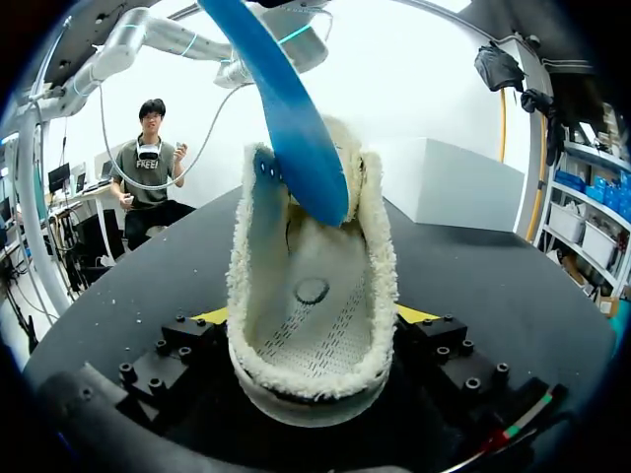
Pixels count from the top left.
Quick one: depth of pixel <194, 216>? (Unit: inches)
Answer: 12.0 in
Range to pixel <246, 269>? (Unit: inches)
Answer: 3.4 in
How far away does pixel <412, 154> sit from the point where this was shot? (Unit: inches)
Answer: 12.3 in
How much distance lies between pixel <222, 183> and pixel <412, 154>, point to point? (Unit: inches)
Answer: 61.1 in
